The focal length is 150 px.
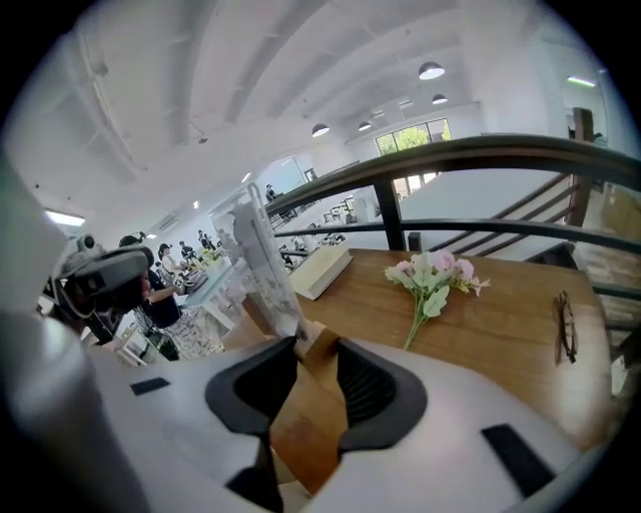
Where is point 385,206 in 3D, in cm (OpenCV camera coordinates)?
(22.4, -18.9, 47.9)

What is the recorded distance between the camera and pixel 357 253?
0.567 m

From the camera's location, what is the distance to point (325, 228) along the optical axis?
0.771 meters

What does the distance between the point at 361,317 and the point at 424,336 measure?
145 millimetres

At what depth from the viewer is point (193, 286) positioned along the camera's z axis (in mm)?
1275

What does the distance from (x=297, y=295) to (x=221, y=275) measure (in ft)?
3.279

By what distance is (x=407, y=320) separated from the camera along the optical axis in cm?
27.9

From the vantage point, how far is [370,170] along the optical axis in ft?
1.356

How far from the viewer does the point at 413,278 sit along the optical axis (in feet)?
0.982

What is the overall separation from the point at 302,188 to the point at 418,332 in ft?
2.242

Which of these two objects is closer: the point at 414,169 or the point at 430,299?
the point at 430,299

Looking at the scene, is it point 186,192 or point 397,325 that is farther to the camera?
point 186,192

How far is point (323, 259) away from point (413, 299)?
1.091ft

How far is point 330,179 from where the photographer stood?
0.533 meters

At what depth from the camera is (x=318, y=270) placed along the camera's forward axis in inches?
19.64

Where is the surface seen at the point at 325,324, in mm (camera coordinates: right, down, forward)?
(13, 160, 370)

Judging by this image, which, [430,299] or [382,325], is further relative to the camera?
[382,325]

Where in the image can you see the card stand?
(261,261)
